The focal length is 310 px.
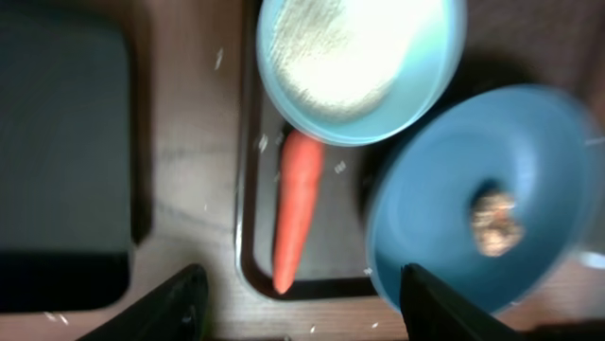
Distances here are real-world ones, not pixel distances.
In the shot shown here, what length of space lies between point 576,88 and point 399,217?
0.656ft

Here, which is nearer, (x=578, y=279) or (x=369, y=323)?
(x=369, y=323)

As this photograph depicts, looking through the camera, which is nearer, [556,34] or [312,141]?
[312,141]

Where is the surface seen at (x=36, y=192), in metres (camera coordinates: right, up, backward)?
(-0.182, -0.015, -0.206)

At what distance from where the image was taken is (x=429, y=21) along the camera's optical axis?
18.9 cm

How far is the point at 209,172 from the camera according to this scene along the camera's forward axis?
0.228 meters

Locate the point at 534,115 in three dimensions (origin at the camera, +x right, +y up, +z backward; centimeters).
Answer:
(17.8, 4.3, -23.5)

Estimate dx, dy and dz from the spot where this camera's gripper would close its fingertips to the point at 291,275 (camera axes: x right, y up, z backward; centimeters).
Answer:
(-1.0, -5.2, -15.8)

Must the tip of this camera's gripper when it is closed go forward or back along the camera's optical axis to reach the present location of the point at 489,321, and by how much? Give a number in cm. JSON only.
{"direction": "back", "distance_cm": 3.5}

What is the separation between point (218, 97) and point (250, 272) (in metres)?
0.143

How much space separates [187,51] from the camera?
0.201 m

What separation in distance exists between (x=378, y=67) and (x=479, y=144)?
0.124 metres

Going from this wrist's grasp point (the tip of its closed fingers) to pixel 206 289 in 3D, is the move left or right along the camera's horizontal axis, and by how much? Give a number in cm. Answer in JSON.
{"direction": "left", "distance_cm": 3.0}

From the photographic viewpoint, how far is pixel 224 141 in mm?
223

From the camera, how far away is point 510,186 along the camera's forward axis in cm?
28.6

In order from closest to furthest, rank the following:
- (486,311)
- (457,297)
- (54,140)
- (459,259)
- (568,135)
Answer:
(457,297) → (54,140) → (568,135) → (486,311) → (459,259)

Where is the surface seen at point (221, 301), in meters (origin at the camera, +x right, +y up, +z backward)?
(-0.073, -0.113, -0.266)

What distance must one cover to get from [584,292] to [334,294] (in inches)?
13.25

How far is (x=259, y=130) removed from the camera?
0.738 feet

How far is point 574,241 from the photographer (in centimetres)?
26.3

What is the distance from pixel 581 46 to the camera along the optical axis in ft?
0.862

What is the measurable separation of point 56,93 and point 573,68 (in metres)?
0.402

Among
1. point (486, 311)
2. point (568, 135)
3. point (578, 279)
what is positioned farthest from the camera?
point (578, 279)

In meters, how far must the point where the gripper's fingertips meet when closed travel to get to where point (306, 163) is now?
0.126

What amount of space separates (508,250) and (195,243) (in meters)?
0.285

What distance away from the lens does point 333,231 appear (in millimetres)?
266
